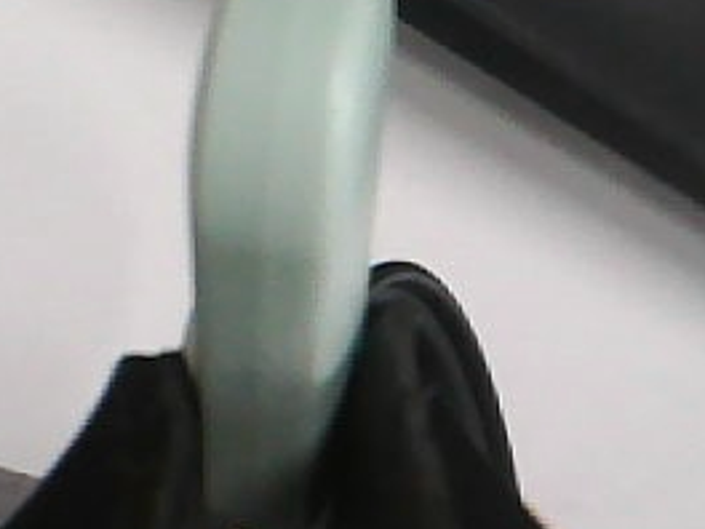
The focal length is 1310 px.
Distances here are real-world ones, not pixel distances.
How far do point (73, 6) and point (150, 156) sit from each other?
83mm

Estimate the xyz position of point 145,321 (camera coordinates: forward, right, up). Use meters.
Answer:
(0.620, -0.098, -0.027)

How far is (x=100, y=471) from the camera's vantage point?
99 millimetres

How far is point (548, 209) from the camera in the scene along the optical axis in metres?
0.66

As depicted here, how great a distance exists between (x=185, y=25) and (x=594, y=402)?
0.37m

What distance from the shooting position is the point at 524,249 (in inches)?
26.43

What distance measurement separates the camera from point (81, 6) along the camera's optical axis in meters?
0.50

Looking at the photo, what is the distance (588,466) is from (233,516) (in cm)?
71.5

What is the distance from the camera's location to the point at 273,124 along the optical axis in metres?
0.10

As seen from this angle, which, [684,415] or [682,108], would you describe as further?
[684,415]

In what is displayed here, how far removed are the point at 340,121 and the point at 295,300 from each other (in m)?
0.01

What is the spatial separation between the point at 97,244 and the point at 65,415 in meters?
0.11

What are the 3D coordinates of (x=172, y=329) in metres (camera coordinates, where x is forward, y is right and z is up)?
(0.630, -0.087, -0.031)

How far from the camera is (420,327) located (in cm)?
13.0

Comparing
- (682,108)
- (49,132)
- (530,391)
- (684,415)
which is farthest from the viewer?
(684,415)

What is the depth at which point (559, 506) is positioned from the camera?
2.728 feet

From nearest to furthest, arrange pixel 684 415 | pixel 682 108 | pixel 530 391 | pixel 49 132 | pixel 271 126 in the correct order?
1. pixel 271 126
2. pixel 49 132
3. pixel 682 108
4. pixel 530 391
5. pixel 684 415

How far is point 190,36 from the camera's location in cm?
52.3

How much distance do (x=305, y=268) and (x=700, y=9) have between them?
0.50 meters

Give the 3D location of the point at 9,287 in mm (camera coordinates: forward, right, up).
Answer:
(578, -153, -10)

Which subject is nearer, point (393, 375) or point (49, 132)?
point (393, 375)

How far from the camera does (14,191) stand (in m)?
0.55
